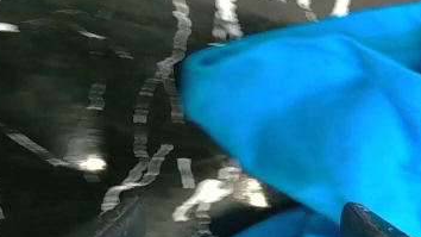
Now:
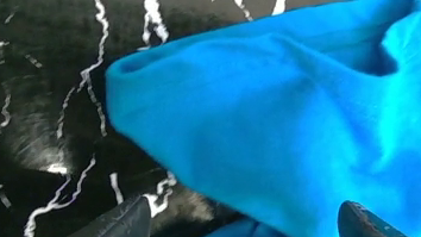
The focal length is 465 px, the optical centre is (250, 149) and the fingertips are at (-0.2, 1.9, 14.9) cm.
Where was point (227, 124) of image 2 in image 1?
[289, 118]
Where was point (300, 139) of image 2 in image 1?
[355, 136]
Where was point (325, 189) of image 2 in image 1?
[375, 184]
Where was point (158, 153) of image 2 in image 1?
[226, 141]
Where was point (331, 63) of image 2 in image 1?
[389, 63]
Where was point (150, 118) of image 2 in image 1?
[220, 109]
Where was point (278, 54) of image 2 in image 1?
[341, 53]
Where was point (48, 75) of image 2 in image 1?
[130, 66]
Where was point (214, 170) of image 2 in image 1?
[274, 161]
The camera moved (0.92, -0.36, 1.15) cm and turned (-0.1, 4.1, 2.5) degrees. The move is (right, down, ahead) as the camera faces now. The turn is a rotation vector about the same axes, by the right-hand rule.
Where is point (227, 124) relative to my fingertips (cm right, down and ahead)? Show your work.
Match in image 1: (289, 118)
Lens distortion: small
With the camera's turn undone = (289, 118) rotated by (0.1, -4.1, -2.5) degrees = (254, 116)
Disparity in x = 254 − 227 = 27 px
Pixels from centre = 254 − 250 = 4 px
Depth = (focal length × move right − pixels from centre × move ahead) ÷ disparity = (465 × 0.92 − 4 × 1.15) ÷ 27 = (427.8 − 4.6) ÷ 27 = 423.2 ÷ 27 = 15.7 cm
Right of the camera = (x − centre x) × depth ÷ focal length = (227 − 250) × 15.7 ÷ 465 = -0.8 cm
Down from the camera = (y − centre y) × depth ÷ focal length = (124 − 149) × 15.7 ÷ 465 = -0.8 cm
From the fingertips = (right, down, depth) − fingertips = (-0.8, -0.8, 15.7) − (-0.2, 1.9, 14.9) = (-0.6, -2.7, 0.8) cm
If I closed now, would that point be between the fingertips? no
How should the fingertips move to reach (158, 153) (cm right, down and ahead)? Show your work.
Match in image 1: (226, 141)
Lens distortion: small
With the camera's turn undone = (226, 141) rotated by (0.1, -4.1, -2.5) degrees = (192, 142)
Disparity in x = 192 − 158 = 34 px
Pixels from centre = 192 − 250 = -58 px
Depth = (focal length × move right − pixels from centre × move ahead) ÷ disparity = (465 × 0.92 − (-58) × 1.15) ÷ 34 = (427.8 − (-66.7)) ÷ 34 = 494.5 ÷ 34 = 14.5 cm
Right of the camera = (x − centre x) × depth ÷ focal length = (158 − 250) × 14.5 ÷ 465 = -2.9 cm
Down from the camera = (y − centre y) × depth ÷ focal length = (153 − 149) × 14.5 ÷ 465 = 0.1 cm
From the fingertips = (right, down, depth) − fingertips = (-2.9, 0.1, 14.5) − (-0.2, 1.9, 14.9) = (-2.7, -1.8, -0.4) cm
If I closed now, would that point be between the fingertips? maybe
